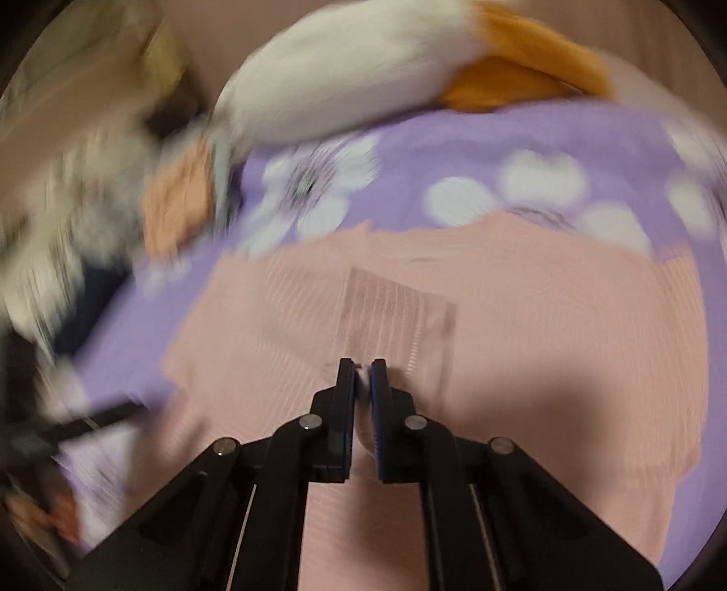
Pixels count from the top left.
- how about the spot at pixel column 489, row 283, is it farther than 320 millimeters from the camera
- no
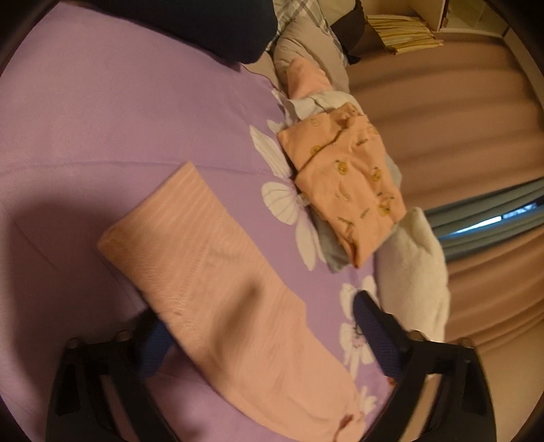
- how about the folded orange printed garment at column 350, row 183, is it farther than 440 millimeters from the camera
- no
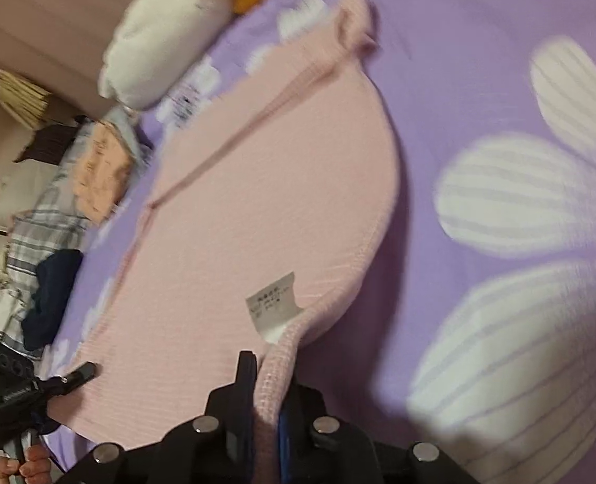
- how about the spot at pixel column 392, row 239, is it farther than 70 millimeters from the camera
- yes
